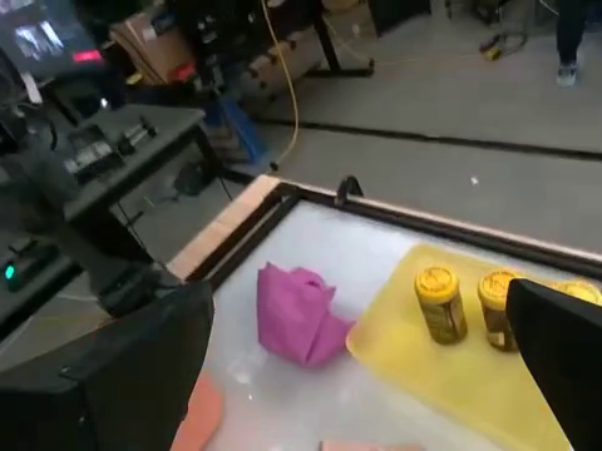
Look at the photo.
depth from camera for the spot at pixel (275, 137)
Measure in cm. 309 centimeters
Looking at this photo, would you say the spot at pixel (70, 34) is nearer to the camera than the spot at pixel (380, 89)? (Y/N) Y
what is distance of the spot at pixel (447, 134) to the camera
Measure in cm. 228 centimeters
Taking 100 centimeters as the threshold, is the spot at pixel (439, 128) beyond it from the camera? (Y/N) Y
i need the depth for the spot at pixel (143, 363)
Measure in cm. 8 centimeters
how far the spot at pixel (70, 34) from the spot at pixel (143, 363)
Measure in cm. 107 centimeters
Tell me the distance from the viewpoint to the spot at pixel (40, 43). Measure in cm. 103 centimeters
